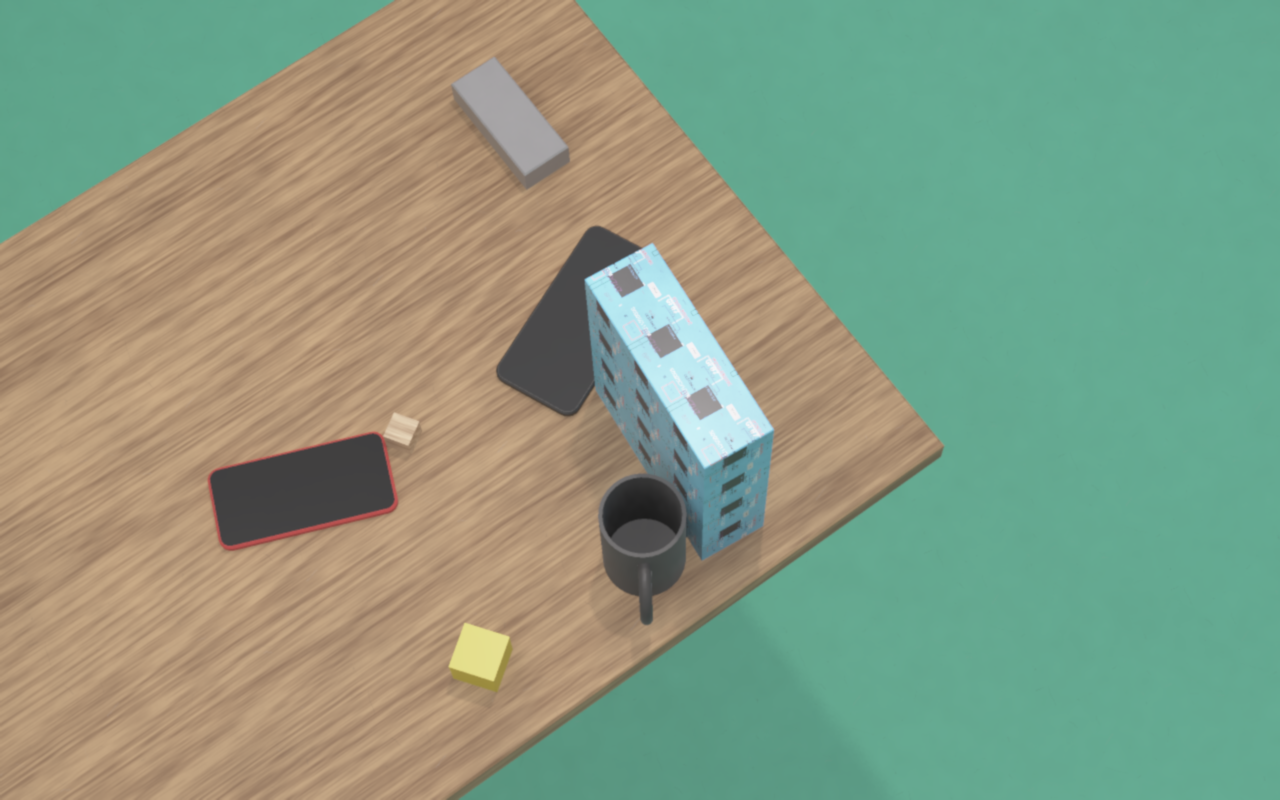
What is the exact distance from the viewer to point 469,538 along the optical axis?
1.72m

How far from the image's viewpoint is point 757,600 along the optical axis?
95.77 inches

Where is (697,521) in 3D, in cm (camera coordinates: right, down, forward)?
(4.3, 9.1, 164.2)

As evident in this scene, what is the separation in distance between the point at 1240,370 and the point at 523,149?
107.5 centimetres

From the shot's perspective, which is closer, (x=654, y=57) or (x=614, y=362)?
(x=614, y=362)

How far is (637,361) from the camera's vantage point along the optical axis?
1.54 m

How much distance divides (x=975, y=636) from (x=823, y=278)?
463mm

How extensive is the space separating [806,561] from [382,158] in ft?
2.69

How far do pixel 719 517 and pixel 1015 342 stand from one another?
993 millimetres

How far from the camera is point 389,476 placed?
1735mm

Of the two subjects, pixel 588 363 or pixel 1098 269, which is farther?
pixel 1098 269

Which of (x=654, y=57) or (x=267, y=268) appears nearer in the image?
(x=267, y=268)

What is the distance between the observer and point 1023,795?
2348mm

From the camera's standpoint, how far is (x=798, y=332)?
1783 mm

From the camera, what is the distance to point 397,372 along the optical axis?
1.78 meters

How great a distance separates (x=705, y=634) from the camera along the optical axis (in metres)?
2.42

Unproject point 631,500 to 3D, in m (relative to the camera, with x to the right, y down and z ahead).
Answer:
(-0.007, 0.077, 1.676)

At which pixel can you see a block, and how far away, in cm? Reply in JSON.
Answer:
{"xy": [402, 433], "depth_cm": 173.4}
